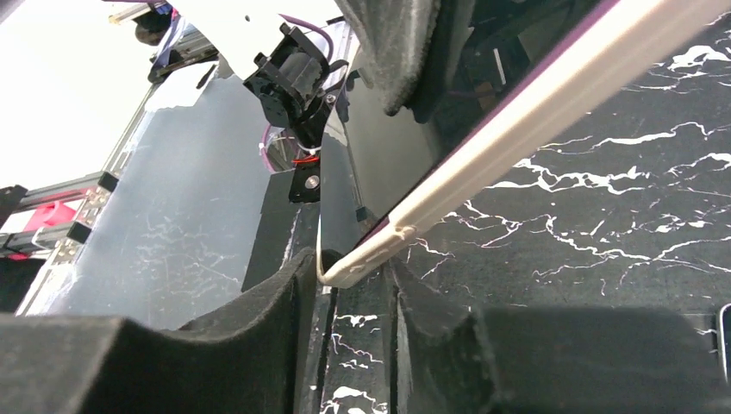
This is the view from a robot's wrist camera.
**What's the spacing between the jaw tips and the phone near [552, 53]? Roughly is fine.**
around 11 cm

